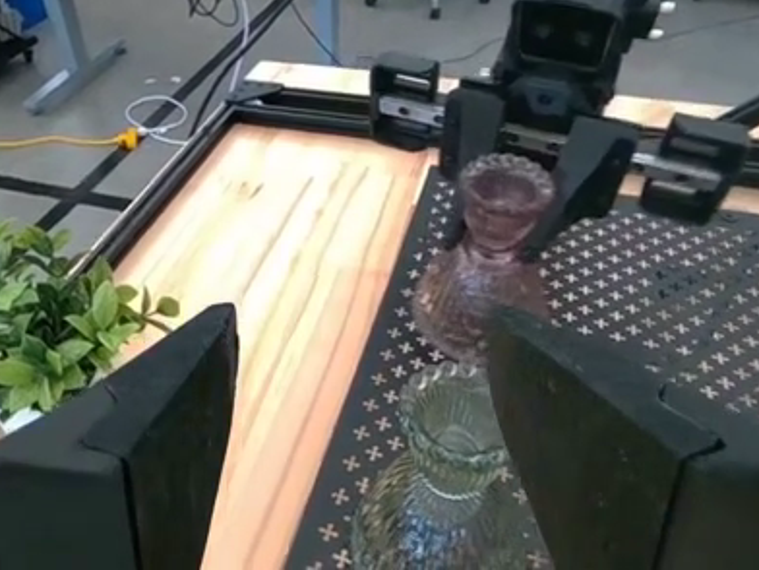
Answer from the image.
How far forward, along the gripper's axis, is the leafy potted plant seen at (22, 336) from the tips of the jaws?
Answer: 21.9 centimeters
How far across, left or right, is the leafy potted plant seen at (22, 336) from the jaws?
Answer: left 17.6 centimeters
